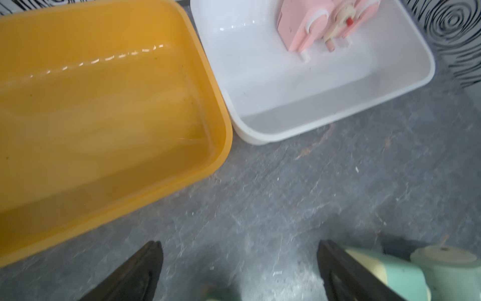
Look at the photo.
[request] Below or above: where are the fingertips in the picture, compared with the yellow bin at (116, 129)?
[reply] below
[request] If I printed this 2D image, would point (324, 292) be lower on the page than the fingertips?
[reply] yes
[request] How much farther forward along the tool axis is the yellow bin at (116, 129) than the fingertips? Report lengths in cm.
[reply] 17.3 cm
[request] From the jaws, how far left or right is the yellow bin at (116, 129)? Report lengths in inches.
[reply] left by 7.1 in
